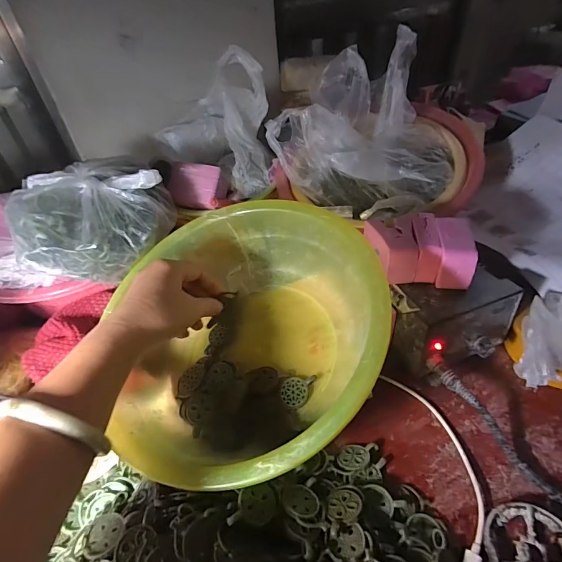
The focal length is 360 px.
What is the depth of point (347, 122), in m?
0.396
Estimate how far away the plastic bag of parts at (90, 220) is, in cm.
38.3
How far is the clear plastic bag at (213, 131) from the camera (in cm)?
51.4
